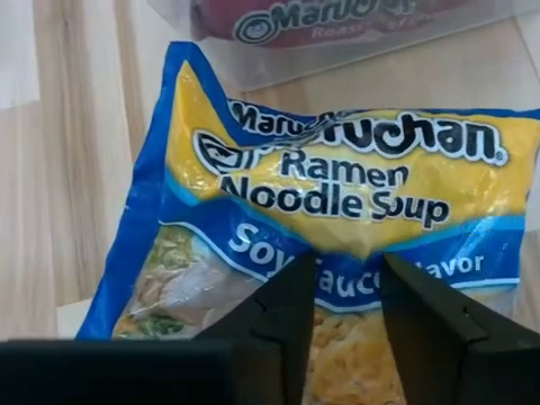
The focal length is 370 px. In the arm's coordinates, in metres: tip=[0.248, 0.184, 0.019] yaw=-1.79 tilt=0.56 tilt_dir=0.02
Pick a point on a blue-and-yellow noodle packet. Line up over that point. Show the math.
Blue-and-yellow noodle packet: pixel (264, 185)
Where the gripper would land: (350, 266)
Offset right in the picture ≈ -0.021 m
Offset up in the picture ≈ 0.021 m
Picture right, in the arm's axes = (cos(yaw), sin(yaw)) = (cos(-1.79), sin(-1.79)) = (-0.217, -0.976)
Picture up, in the arm's axes = (-sin(yaw), cos(yaw)) = (0.976, -0.217)
Move = offset right × picture right + offset up × picture up = -0.021 × (-0.217, -0.976) + 0.021 × (0.976, -0.217) = (0.025, 0.016) m
Target = tip + move = (0.248, 0.184) + (0.025, 0.016) = (0.273, 0.200) m
Length of the move = √(0.025² + 0.016²) = 0.030 m
Lined up already (within 0.02 m)? 0.030 ≥ 0.02, so no
